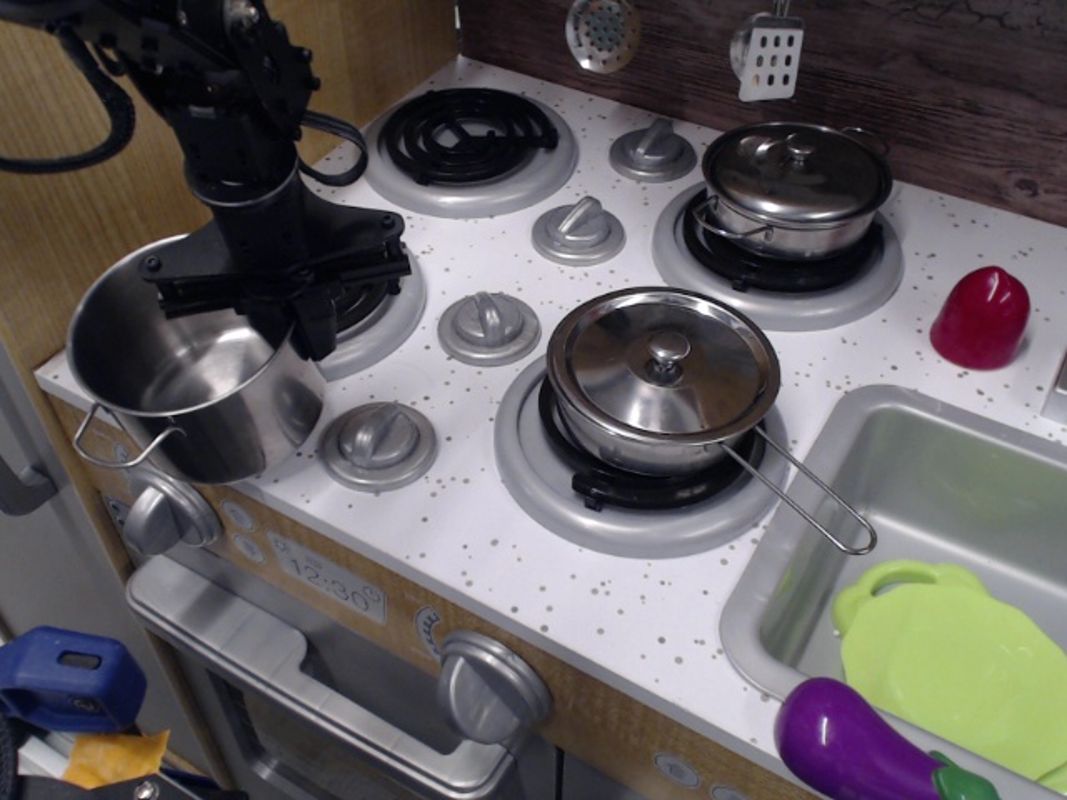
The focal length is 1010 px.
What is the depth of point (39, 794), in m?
0.258
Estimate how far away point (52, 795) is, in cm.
25.8
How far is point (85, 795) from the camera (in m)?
0.258
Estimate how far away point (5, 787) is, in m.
0.260
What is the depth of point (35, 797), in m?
0.258
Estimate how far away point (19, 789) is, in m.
0.259
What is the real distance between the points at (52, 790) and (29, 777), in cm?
0.8
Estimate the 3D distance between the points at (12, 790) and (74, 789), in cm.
1.6
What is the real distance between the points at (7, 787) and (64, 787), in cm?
1.5
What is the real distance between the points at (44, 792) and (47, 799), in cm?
0.2
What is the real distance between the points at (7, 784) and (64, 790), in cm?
1.5
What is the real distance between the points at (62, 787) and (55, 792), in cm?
0.2
